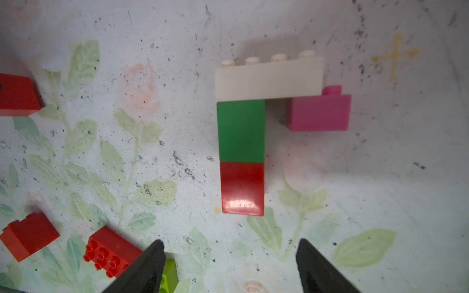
Input: Name the side of the pink brick at (316, 113) where the dark green brick at (240, 115) is, left or right.
Output: left
Input: If the robot turned its wrist camera as little as possible so that the pink brick at (316, 113) ended up dead centre, would it turn left or right?
Output: right
